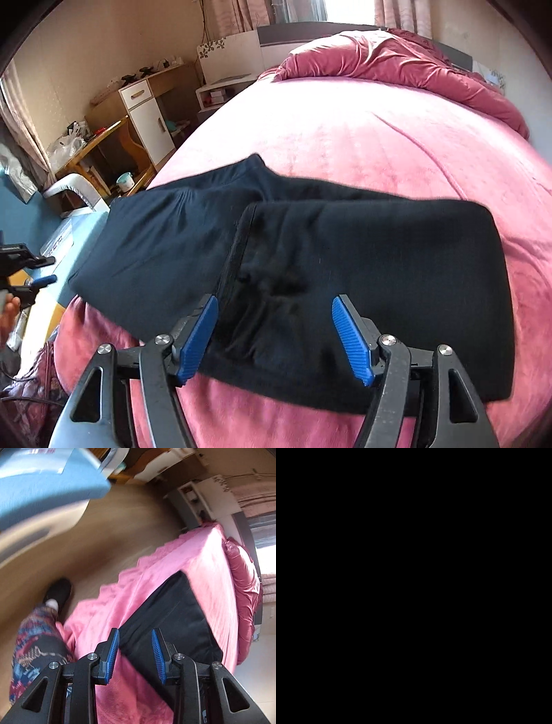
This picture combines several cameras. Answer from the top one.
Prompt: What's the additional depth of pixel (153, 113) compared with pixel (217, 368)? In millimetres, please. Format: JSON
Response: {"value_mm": 977}

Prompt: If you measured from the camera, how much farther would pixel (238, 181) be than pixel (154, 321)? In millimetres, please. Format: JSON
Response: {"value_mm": 92}

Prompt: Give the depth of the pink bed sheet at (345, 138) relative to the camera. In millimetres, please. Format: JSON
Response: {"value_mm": 325}

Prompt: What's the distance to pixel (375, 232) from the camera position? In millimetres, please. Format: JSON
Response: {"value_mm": 157}

